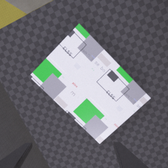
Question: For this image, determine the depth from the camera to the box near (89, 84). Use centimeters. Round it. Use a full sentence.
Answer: The z-distance from the camera to the box near (89, 84) is 43 cm.

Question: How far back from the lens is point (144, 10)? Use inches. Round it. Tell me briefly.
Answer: The depth of point (144, 10) is 17 in.

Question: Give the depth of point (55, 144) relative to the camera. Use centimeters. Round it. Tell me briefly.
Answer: Along the camera's viewing axis, point (55, 144) is 52 cm out.

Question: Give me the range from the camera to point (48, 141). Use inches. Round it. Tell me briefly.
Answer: From the lens, point (48, 141) is about 20 in away.

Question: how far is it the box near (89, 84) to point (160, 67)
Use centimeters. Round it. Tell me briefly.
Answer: The box near (89, 84) and point (160, 67) are 21 cm apart.

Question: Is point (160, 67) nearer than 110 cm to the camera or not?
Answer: Yes.

